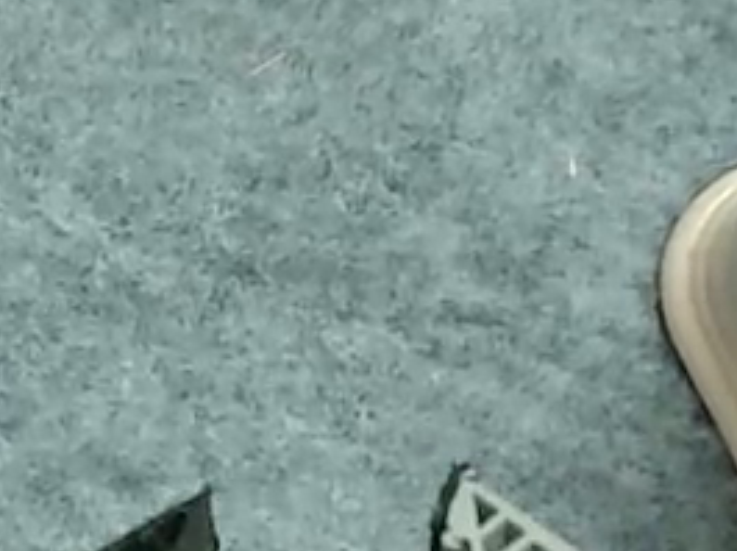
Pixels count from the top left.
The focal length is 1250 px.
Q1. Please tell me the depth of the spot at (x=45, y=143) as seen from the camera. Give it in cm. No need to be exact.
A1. The depth is 17 centimetres.

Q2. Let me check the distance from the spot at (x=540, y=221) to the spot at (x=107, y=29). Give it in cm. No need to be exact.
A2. About 6 centimetres apart.

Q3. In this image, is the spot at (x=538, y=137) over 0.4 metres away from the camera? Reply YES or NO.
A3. NO

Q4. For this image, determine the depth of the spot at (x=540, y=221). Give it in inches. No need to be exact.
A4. 7 inches or so.

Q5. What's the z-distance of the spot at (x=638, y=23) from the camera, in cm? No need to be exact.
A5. Estimated at 18 centimetres.

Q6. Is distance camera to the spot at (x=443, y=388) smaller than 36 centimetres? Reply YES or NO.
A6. YES

